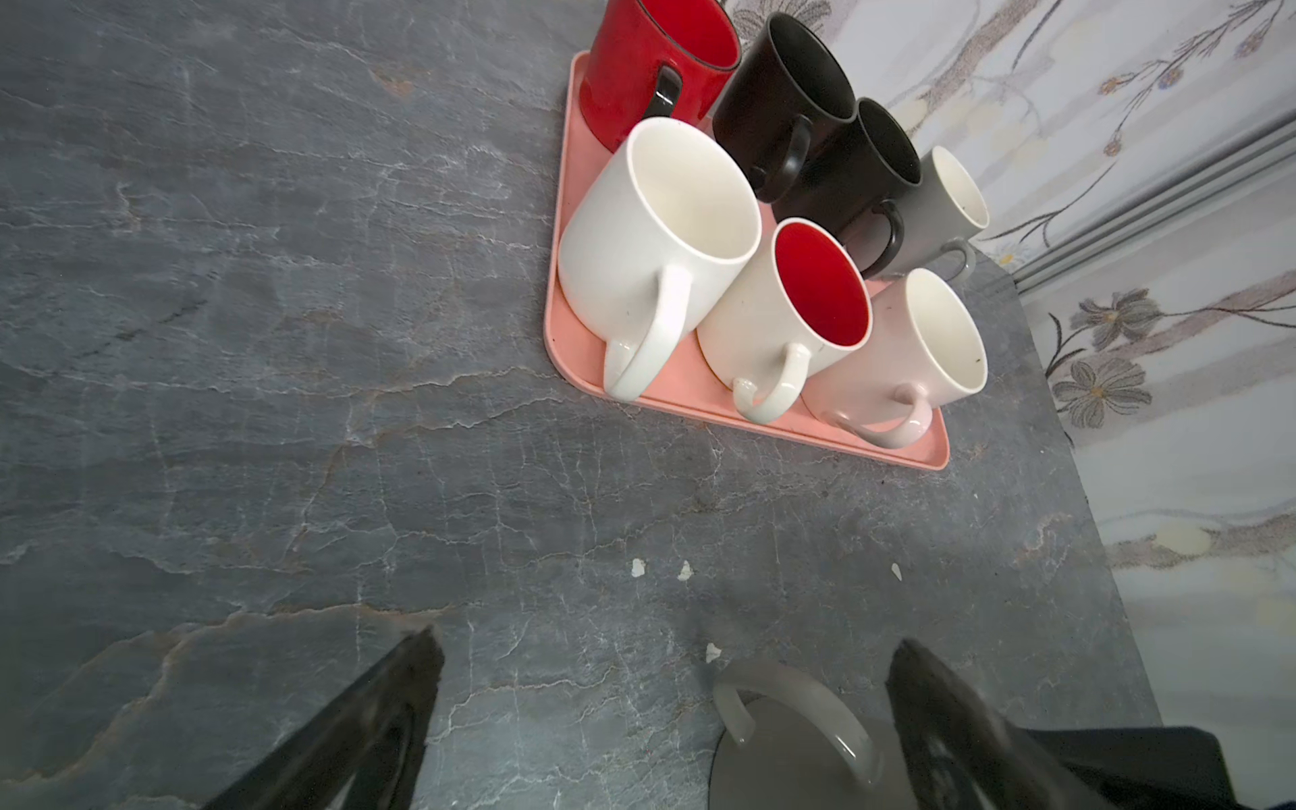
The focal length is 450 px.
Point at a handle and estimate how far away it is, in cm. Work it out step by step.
Position in the image: (632, 366)
Edges: (607, 393), (691, 278)
Apparent size = √((691 − 607)² + (393 − 278)²) = 142 px
Real size ≈ 6.7 cm
Distance from the camera = focal length × real size / apparent size = 450 × 6.7 / 142 = 21.2 cm
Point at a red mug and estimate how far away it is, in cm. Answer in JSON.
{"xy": [668, 52], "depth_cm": 26.2}
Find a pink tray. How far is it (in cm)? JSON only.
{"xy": [686, 392], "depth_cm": 29.0}
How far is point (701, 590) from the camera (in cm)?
25.2
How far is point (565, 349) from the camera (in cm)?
25.2
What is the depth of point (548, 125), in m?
0.312
